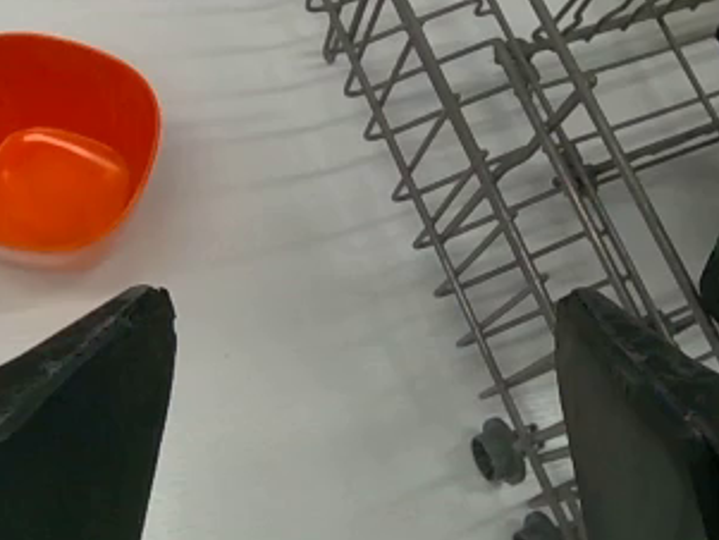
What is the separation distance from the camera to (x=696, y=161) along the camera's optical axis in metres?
0.577

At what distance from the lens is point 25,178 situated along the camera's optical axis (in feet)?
1.678

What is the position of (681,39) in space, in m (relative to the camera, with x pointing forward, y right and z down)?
(0.602, 0.215, -0.153)

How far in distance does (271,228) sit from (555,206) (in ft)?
0.550

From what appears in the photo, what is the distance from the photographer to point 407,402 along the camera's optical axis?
1.675ft

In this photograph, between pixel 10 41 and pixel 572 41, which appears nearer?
pixel 10 41

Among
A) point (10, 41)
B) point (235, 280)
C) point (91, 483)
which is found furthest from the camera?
point (235, 280)

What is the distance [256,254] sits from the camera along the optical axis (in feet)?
1.712

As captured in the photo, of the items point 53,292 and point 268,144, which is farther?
point 268,144

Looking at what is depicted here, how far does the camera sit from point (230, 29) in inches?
22.19

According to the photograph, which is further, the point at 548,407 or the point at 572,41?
the point at 572,41

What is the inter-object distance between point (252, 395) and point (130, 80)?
0.569 feet

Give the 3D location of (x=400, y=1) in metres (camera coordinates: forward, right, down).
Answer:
(0.416, 0.018, -0.122)

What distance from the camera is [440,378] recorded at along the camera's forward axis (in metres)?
0.518

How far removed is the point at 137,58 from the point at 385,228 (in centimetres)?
17.6

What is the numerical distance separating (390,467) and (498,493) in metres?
0.060

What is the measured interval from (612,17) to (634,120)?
0.248 feet

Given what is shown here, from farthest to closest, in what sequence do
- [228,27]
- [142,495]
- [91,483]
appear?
[228,27] > [142,495] > [91,483]

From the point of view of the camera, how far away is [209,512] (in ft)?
1.558

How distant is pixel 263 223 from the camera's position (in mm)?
528

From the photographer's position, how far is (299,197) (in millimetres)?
537

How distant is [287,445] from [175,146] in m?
0.179

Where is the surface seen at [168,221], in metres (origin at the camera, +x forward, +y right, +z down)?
(0.519, -0.105, -0.028)
